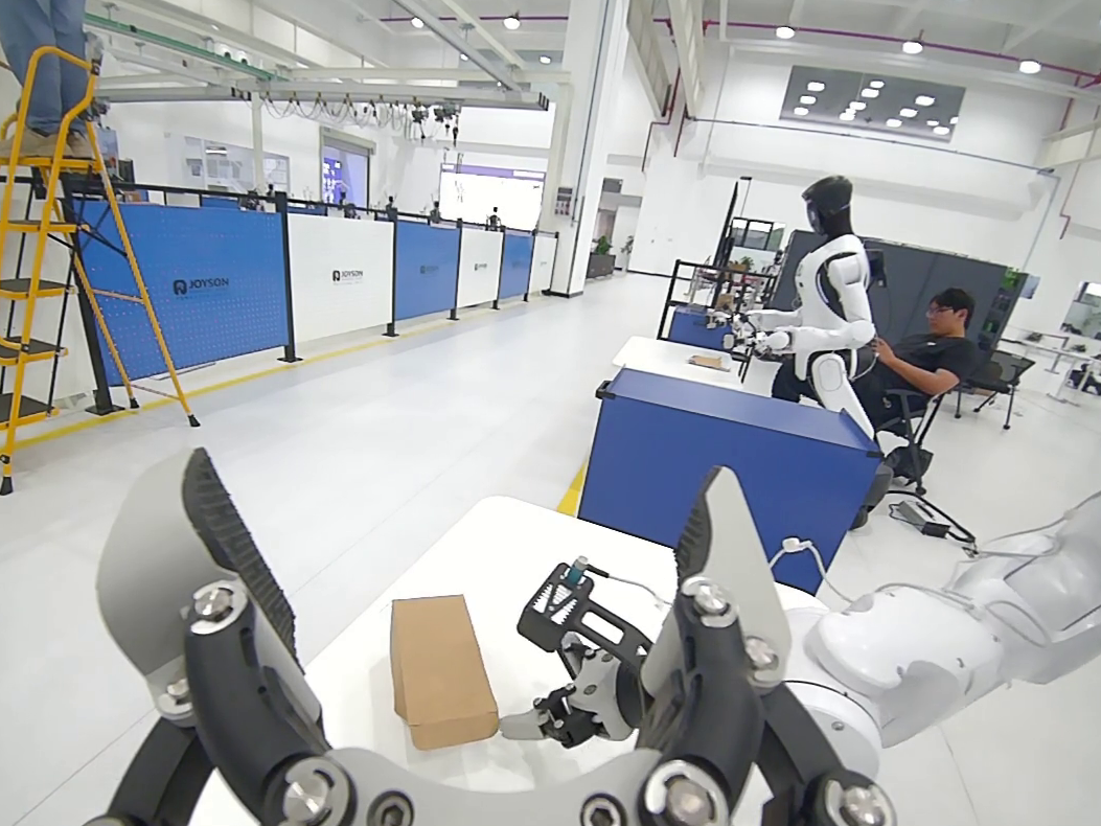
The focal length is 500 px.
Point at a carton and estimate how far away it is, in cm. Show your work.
Location: (441, 666)
Edge pixels: (425, 597), (452, 746)
Size in the image = √((452 - 425)² + (746 - 597)²) = 151 px
Actual size ≈ 15.5 cm
Depth = focal length · actual size / size in the image = 500 · 15.5 / 151 = 51.3 cm
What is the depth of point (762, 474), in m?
1.159
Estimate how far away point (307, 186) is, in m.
6.260
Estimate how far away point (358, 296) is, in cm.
436.0
